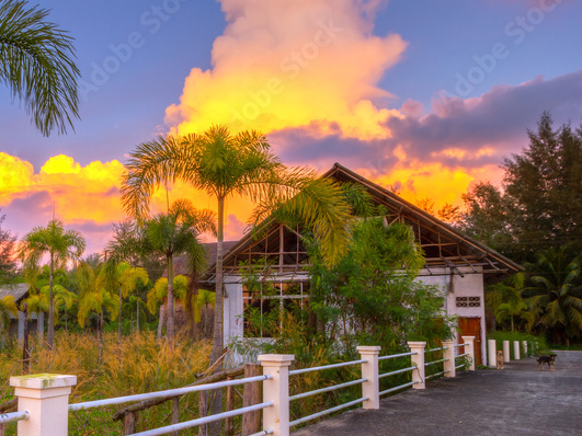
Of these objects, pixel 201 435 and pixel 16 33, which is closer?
pixel 16 33

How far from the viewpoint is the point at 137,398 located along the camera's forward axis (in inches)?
144

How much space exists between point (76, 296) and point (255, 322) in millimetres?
21856

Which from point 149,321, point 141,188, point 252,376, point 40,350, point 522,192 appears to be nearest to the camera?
point 252,376

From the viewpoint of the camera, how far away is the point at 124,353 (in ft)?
38.9

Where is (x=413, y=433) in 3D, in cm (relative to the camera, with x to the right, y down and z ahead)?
(150, 271, 712)

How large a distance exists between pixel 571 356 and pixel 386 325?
2642 centimetres

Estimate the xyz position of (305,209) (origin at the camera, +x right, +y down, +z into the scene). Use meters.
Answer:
(0.24, -0.15, 11.83)

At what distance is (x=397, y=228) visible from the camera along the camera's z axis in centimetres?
1373

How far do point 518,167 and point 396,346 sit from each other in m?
46.3

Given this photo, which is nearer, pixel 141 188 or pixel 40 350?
pixel 141 188

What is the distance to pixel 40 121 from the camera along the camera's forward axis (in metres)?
5.82

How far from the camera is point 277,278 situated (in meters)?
19.7

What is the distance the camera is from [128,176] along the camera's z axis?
11.6 meters

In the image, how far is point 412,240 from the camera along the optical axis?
14069mm

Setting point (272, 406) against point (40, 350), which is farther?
point (40, 350)

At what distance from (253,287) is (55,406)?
1120cm

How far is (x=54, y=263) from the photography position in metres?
17.1

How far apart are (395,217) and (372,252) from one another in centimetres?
825

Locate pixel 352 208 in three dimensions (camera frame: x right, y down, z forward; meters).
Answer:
(1.63, -0.22, 16.10)

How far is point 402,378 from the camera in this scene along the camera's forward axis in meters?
12.2

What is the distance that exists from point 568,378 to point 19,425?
16438 mm

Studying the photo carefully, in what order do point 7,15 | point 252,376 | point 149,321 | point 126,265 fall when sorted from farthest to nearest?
point 149,321 → point 126,265 → point 252,376 → point 7,15
